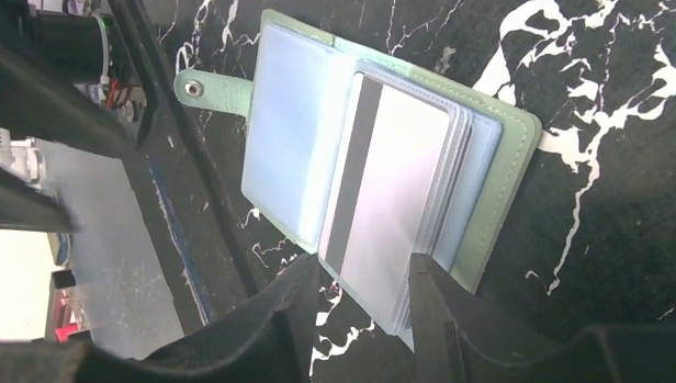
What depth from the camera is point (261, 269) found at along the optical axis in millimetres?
293

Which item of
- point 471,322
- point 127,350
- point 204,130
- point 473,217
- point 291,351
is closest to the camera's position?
point 471,322

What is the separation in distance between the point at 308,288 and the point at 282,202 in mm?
121

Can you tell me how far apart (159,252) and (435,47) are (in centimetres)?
34.1

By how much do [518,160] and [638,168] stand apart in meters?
0.033

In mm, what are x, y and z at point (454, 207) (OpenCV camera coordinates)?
(40, 6, 160)

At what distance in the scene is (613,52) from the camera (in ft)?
0.409

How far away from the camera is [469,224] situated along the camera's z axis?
15.9cm

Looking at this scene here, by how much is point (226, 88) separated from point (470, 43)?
0.158 m

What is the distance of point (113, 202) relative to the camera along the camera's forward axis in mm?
538

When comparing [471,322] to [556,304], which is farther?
[556,304]

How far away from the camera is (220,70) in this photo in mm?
307

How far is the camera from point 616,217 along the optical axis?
0.421 ft

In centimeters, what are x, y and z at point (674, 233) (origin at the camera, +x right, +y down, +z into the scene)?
(8.8, 1.1, 11.7)

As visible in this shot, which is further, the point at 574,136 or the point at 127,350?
the point at 127,350

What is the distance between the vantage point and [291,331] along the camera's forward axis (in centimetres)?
10.7

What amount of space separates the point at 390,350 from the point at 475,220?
83 mm

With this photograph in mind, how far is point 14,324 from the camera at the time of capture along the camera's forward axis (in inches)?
80.77

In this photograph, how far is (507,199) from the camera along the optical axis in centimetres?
14.8

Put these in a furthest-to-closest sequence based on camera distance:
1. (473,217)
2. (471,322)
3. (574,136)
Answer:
(473,217)
(574,136)
(471,322)

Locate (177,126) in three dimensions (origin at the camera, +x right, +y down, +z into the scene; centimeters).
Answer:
(-12.4, -5.0, 37.7)

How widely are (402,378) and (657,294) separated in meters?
0.114

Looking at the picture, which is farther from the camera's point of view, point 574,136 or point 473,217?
point 473,217
